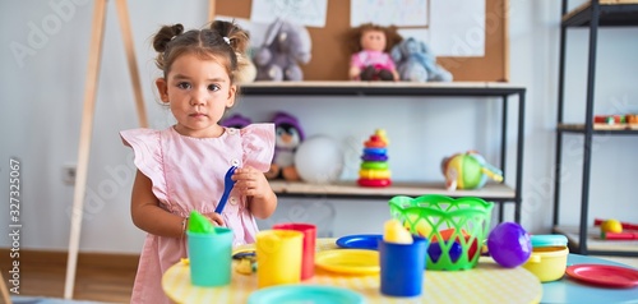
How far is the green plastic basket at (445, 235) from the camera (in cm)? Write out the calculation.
Edge pixels: (389, 206), (493, 206)
True size ~ 14.3 cm
Apparent size = 493 - 389 = 104 px
Focal length ~ 560 px
Distance from the camera = focal length * true size / apparent size = 560 * 14.3 / 104 = 77.0 cm
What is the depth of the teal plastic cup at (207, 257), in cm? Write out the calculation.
Edge pixels: (216, 226), (216, 286)
True size ~ 7.2 cm
Apparent size = 286 - 226 = 60 px
Distance from the camera = focal length * true size / apparent size = 560 * 7.2 / 60 = 67.2 cm
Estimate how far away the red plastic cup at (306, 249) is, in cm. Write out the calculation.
Edge pixels: (278, 223), (309, 278)
True size ~ 7.9 cm
Apparent size = sqrt((309 - 278)**2 + (278 - 223)**2) = 63 px
Distance from the camera = focal length * true size / apparent size = 560 * 7.9 / 63 = 70.2 cm
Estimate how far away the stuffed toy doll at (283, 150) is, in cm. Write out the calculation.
Edge pixels: (289, 113), (283, 179)
True size ~ 25.3 cm
Apparent size = sqrt((289 - 283)**2 + (179 - 113)**2) = 66 px
Distance from the camera = focal length * true size / apparent size = 560 * 25.3 / 66 = 214.7 cm
